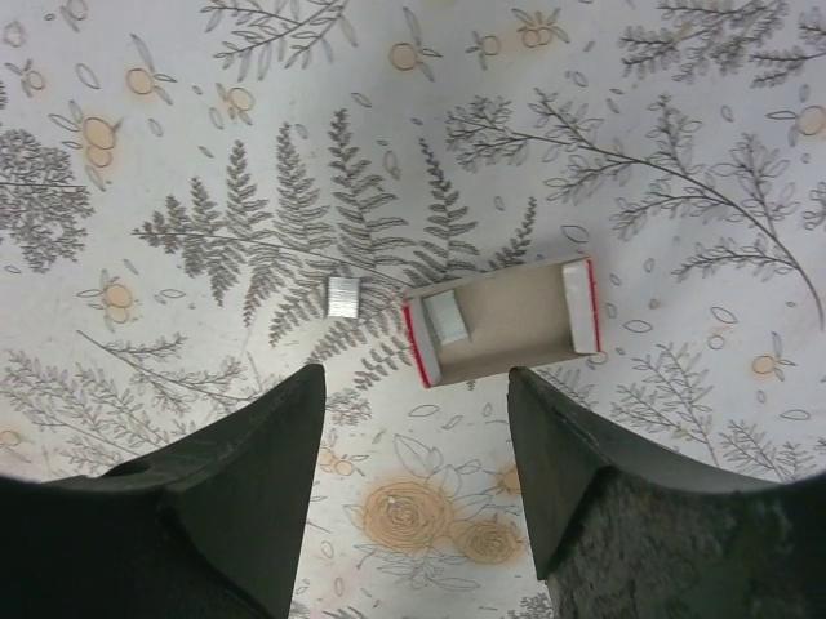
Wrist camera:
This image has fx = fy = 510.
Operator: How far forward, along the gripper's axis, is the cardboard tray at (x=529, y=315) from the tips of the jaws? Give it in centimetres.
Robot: 4.2
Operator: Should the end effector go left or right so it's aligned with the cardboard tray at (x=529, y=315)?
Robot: right
